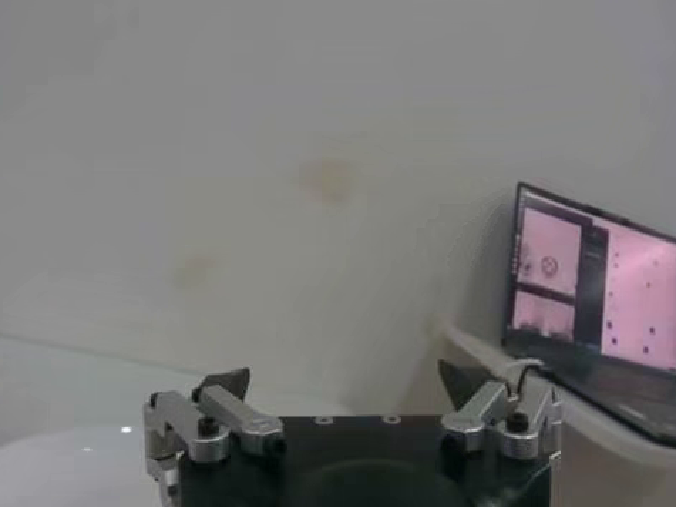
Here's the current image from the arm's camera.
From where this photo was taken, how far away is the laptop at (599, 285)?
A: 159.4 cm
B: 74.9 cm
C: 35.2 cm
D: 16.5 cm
B: 74.9 cm
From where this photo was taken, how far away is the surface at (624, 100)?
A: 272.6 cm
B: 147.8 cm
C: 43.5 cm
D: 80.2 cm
D: 80.2 cm
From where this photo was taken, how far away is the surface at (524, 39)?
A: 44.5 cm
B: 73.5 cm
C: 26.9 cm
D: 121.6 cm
B: 73.5 cm
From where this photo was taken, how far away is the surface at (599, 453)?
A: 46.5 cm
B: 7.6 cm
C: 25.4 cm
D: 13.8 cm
A: 46.5 cm
